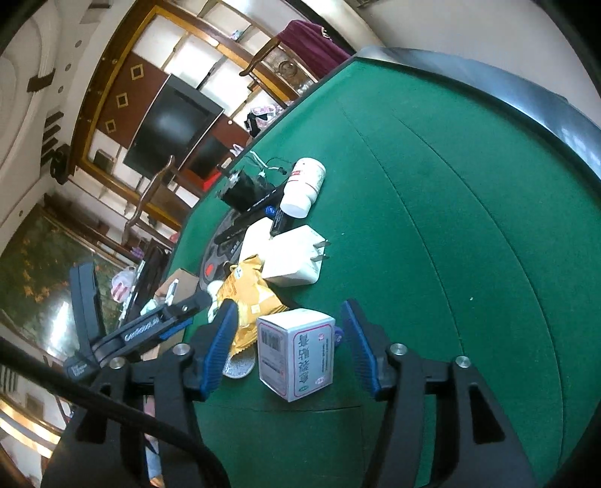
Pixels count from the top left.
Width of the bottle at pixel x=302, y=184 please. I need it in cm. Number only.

3.5

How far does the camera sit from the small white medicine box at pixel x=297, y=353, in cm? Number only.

10.6

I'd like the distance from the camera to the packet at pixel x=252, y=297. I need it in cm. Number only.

16.7

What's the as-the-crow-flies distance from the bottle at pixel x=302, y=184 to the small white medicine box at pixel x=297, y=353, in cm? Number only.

15.8

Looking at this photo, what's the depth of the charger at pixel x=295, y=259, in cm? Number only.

17.4

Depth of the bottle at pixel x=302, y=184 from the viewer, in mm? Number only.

216

